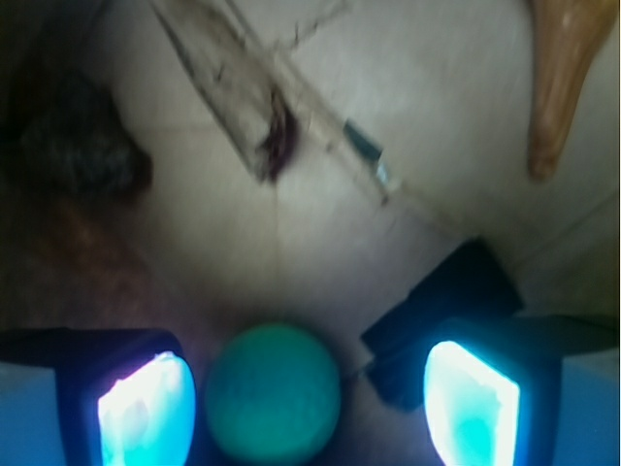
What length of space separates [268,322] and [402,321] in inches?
1.70

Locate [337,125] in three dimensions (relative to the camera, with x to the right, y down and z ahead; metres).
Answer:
(0.011, -0.030, 0.085)

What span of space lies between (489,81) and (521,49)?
0.010 m

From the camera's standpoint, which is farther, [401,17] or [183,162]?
[183,162]

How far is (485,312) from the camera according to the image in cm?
8.6

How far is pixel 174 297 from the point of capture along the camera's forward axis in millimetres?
118

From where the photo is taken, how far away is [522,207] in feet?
0.252

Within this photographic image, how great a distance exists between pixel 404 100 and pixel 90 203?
0.110 m

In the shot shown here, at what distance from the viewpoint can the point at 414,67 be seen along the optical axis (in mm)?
76

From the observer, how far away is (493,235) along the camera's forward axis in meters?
0.081

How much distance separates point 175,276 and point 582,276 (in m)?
0.124

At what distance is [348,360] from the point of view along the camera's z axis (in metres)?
0.103

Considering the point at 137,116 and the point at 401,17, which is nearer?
the point at 401,17

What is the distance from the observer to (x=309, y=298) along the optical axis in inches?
3.99

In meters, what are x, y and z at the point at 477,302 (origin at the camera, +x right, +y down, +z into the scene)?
(0.050, 0.018, 0.086)

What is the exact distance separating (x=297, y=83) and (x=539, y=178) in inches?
2.59

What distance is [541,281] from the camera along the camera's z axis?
0.261 ft

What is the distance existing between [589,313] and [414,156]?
0.063 meters

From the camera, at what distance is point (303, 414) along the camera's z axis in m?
0.078

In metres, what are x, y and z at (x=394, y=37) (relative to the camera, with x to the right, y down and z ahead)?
(0.024, -0.049, 0.075)
